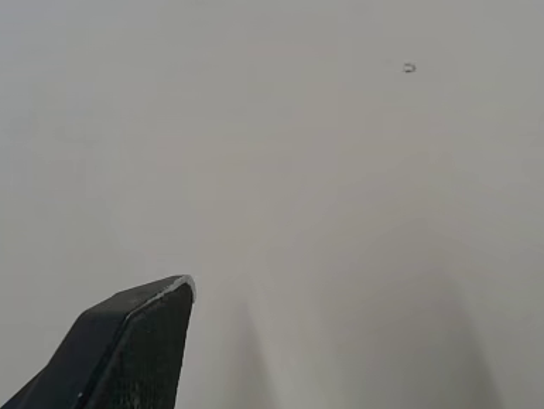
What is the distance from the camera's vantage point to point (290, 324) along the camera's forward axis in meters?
0.128

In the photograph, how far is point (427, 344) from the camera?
12.1cm

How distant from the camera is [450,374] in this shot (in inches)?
4.62

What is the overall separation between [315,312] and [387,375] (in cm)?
2.2

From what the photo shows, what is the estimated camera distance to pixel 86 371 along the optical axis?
0.066 metres

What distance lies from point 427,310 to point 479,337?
1.3cm

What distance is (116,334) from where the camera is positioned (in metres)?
0.072

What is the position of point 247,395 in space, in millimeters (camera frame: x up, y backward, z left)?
(-42, -122, 5)

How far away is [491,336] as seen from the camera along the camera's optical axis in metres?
0.119

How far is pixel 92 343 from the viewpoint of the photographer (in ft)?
0.232

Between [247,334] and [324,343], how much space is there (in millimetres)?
18

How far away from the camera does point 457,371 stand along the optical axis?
0.384 ft

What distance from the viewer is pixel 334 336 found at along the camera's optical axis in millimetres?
126

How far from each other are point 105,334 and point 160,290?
0.063 feet

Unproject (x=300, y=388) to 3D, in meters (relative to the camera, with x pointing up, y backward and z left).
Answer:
(-0.040, -0.121, -0.006)

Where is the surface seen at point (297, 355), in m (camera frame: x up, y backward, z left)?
(-0.034, -0.125, -0.006)
